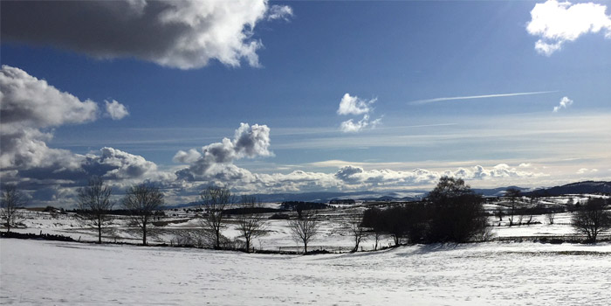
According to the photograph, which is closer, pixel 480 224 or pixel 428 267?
pixel 428 267

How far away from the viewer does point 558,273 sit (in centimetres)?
2478

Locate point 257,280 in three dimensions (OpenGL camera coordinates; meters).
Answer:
(-3.25, -8.67, -26.14)

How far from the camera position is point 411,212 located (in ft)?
258

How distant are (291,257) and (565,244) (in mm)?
32584

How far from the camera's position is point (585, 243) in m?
46.4

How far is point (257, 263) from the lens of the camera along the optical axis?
38.1 metres

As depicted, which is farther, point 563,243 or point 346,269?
point 563,243

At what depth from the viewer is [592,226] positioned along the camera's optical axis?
58.9 metres

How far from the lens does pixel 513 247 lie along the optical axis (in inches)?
1690

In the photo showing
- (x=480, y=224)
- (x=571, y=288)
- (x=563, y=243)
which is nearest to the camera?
(x=571, y=288)

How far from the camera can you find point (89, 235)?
67938mm

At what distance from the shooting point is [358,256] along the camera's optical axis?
159 feet

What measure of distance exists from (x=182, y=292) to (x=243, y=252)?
105 ft

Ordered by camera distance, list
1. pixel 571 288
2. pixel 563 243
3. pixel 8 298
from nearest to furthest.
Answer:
pixel 8 298, pixel 571 288, pixel 563 243

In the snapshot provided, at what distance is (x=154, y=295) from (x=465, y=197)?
53.7 metres

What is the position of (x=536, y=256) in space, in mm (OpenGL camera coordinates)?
(20846, -9339, -34562)

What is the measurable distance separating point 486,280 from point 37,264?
1190 inches

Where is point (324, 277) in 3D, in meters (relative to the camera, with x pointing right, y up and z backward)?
(1.39, -9.25, -28.45)

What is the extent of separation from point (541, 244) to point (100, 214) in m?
64.6

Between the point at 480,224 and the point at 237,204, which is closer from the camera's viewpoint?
the point at 480,224

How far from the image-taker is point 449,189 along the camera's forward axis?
63594 mm

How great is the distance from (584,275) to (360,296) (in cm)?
1418
